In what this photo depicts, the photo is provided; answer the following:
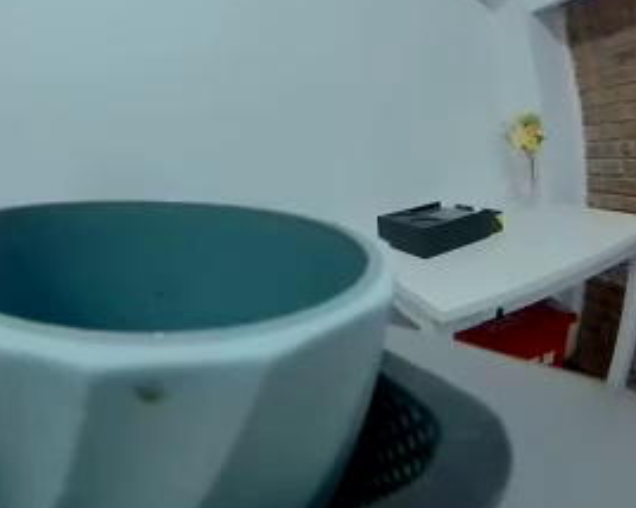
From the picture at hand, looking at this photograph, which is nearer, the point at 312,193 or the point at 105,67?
the point at 105,67

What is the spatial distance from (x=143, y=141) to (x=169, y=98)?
0.516 ft

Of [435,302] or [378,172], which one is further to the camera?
[378,172]

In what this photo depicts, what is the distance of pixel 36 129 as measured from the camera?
832mm

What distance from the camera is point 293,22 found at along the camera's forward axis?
989 millimetres

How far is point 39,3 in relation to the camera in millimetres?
698

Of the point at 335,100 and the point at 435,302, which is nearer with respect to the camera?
the point at 435,302

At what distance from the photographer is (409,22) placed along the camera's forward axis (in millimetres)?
1111

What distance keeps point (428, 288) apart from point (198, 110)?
761mm

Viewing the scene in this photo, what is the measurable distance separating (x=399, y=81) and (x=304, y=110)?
34.0 cm

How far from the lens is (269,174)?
3.615 ft

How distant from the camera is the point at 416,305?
0.781m

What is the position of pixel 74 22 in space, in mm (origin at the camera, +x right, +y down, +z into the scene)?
(-705, -695, 764)

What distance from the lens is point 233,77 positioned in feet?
3.219

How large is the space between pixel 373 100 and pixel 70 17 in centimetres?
103.0

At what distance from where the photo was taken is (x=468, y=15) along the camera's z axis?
3.857 ft

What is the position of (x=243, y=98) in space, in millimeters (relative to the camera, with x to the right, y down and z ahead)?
(-200, -456, 1009)
